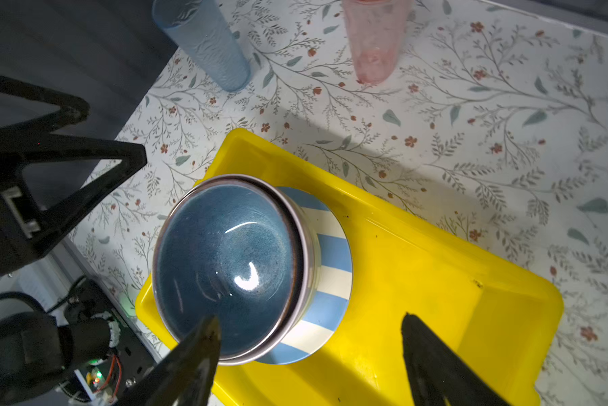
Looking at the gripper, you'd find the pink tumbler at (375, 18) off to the right in this shot.
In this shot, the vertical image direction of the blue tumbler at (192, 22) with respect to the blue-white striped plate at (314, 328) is up.
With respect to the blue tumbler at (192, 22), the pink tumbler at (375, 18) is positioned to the right in the frame.
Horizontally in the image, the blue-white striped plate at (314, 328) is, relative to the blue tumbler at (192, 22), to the right.
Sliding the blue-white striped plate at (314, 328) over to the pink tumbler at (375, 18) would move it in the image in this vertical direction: up.
